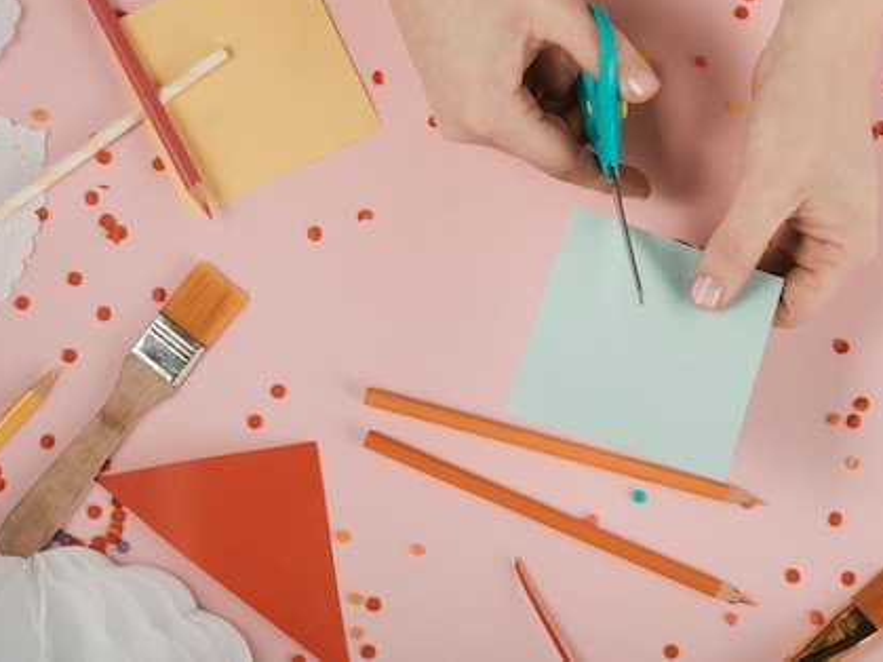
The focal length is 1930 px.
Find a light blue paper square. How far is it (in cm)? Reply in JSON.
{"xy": [641, 351], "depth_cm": 77.2}
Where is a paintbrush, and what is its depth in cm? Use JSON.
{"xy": [125, 403], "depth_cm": 83.3}
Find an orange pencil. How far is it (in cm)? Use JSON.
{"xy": [559, 448], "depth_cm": 83.1}
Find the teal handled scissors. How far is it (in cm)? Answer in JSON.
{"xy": [607, 125], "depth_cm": 77.5}
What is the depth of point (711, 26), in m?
0.862
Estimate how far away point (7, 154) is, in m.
0.854
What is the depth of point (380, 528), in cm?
83.4
